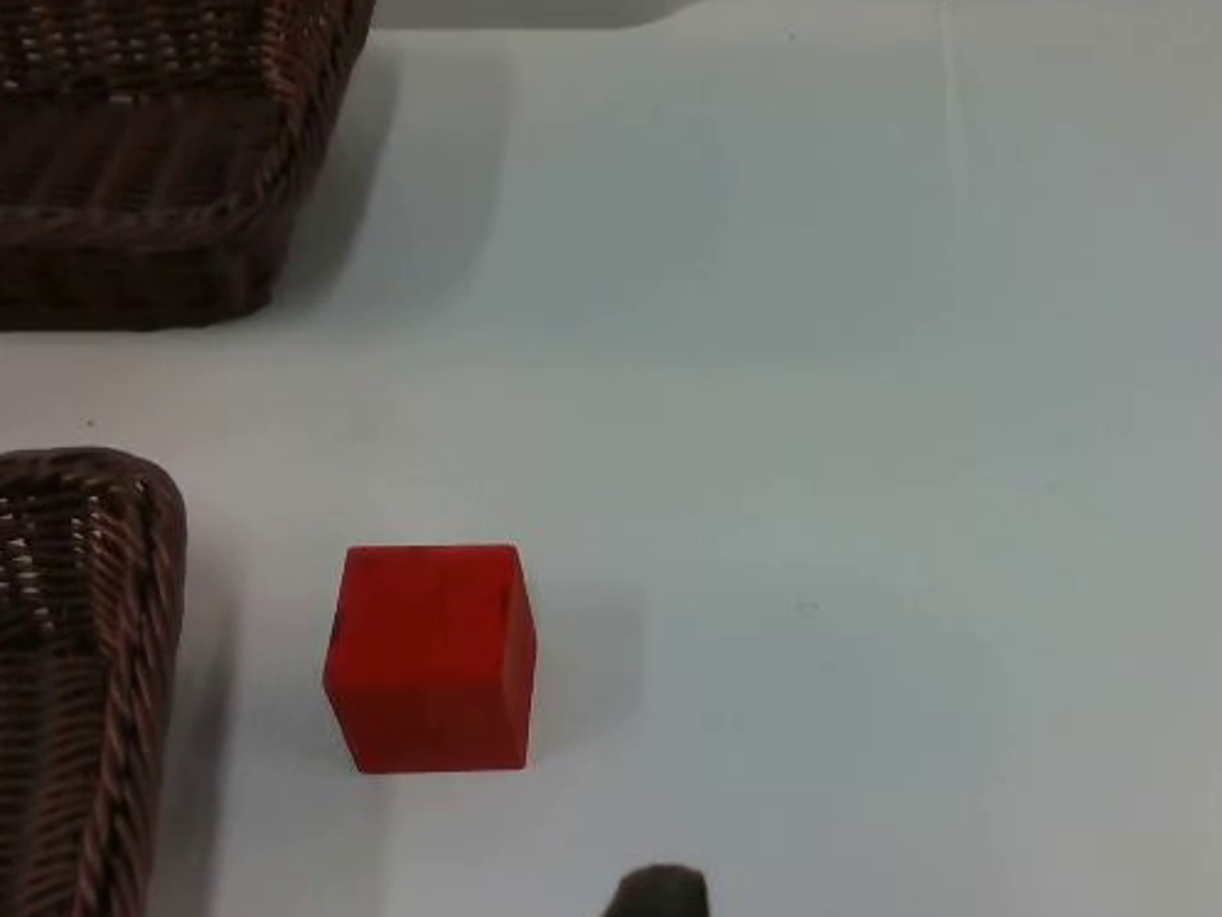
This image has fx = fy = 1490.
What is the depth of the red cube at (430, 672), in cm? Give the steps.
Actual size ≈ 6.7 cm
Endpoints: (428, 548), (432, 771)
Size in the image = √((432 - 428)² + (771 - 548)²) = 223 px
Depth = focal length × actual size / size in the image = 1490 × 6.7 / 223 = 44.8 cm
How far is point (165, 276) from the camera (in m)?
0.538
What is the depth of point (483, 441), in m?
0.534
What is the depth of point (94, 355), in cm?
56.5
